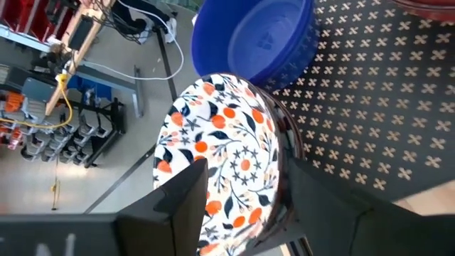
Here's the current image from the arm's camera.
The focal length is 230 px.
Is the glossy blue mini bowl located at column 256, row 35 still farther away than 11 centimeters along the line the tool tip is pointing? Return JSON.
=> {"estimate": true}
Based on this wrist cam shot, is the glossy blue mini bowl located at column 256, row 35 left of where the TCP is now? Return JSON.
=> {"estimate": false}
